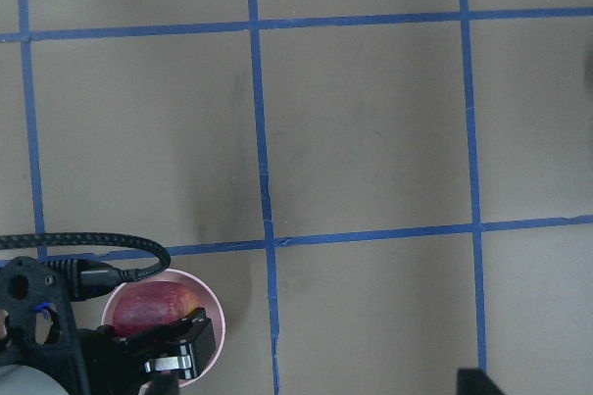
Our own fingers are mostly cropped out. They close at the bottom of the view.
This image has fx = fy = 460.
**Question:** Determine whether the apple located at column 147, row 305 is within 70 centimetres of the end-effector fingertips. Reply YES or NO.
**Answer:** YES.

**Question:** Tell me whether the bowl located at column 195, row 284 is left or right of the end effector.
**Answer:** Left.

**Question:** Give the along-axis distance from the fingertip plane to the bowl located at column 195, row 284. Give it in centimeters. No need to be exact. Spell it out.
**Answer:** Thirty centimetres.

